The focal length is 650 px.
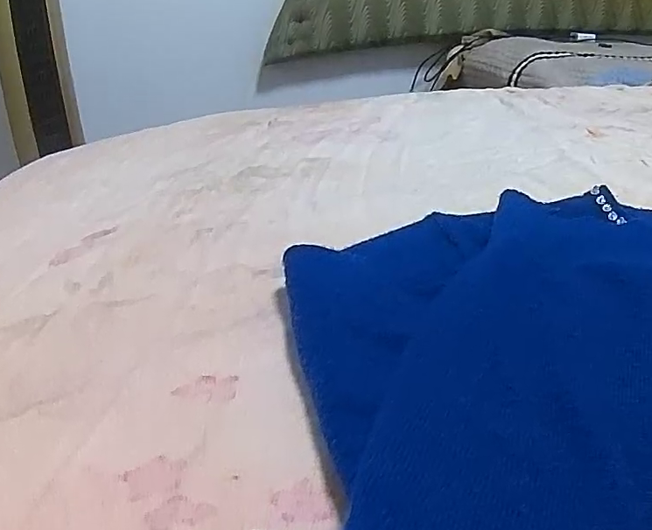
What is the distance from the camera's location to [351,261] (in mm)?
275

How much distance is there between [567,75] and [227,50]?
2.394 feet

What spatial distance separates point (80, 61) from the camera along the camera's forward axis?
1.31m

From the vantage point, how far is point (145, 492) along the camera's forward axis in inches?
7.09

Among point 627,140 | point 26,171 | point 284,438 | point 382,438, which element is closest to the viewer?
point 382,438

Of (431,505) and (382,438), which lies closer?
(431,505)

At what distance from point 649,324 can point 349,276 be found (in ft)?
0.38

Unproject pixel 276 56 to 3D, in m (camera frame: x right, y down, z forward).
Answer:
(-0.117, -0.443, 1.342)

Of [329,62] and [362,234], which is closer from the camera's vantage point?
[362,234]

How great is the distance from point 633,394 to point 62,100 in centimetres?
116.3

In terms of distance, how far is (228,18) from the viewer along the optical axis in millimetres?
1324

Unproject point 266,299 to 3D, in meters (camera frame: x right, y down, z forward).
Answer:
(-0.025, 0.014, 0.277)

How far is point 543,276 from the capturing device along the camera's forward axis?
224 mm

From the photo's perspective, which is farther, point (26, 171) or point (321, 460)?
point (26, 171)

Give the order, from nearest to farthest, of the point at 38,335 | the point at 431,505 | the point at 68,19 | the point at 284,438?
the point at 431,505 < the point at 284,438 < the point at 38,335 < the point at 68,19

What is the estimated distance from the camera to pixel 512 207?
29.6cm

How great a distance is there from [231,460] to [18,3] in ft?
3.67

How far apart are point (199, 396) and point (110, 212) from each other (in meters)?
0.25

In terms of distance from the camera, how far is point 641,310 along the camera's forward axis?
198mm

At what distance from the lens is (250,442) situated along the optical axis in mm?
194

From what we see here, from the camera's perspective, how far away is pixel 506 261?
23.9cm

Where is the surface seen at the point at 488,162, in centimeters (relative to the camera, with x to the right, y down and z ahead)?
(10.4, -6.9, 41.6)

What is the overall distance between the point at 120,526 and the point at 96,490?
20 mm
